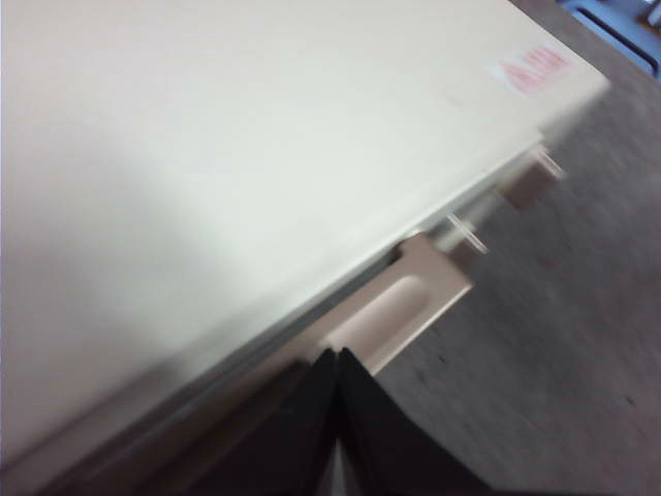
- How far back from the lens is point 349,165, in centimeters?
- 14.9 cm
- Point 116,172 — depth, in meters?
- 0.126 m
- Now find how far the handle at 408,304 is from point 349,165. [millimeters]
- 47 mm
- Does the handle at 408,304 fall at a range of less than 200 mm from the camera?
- Yes
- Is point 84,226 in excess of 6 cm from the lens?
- Yes
